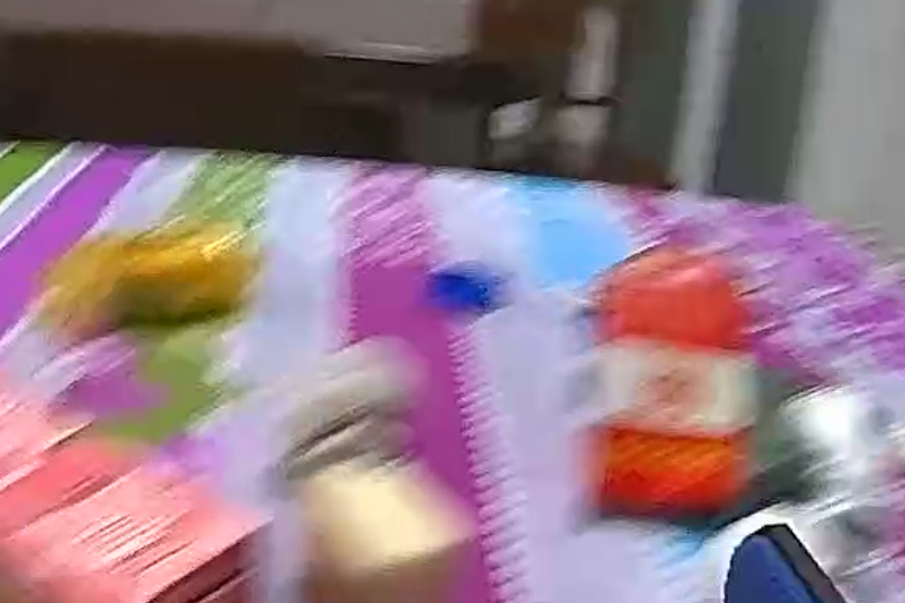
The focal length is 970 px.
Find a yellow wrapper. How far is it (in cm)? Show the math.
Pixel: (154, 258)
Edge pixels: (40, 293), (258, 263)
Size in the image = sqrt((258 - 40)^2 + (293 - 263)^2) = 220 px
Real size: about 10.8 cm
Depth = focal length * real size / size in the image = 970 * 10.8 / 220 = 47.6 cm
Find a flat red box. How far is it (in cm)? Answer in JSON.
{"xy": [98, 535], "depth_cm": 24.8}
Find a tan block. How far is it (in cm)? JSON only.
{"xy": [391, 575], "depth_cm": 25.1}
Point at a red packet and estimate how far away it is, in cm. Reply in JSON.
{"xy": [668, 424], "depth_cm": 33.8}
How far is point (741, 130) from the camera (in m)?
2.60
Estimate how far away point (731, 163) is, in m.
2.64
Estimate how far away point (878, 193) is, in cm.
243.4
